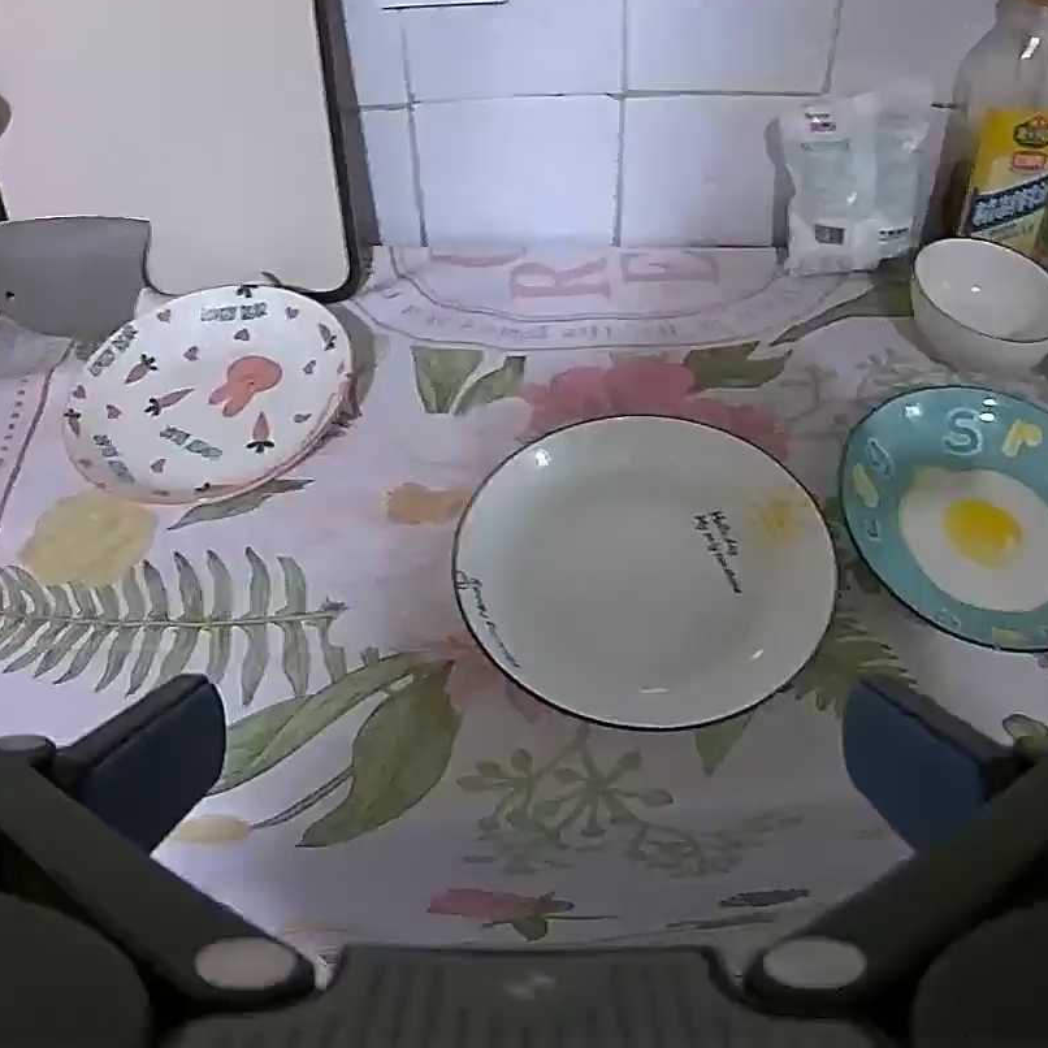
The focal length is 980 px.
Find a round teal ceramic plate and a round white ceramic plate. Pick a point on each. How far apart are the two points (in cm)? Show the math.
Round teal ceramic plate: at (986, 514), depth ≈ 55.8 cm
Round white ceramic plate: at (646, 572), depth ≈ 54.6 cm
Difference across the image ≈ 22.0 cm
Depth difference = 55.8 - 54.6 = 1.2 cm
Straight-line distance = sqrt(difference across the image^2 + depth difference^2) = sqrt(22.0^2 + 1.2^2) = 22.0 cm
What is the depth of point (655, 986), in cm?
5.8
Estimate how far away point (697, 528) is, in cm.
56.3
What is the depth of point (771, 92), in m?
0.66
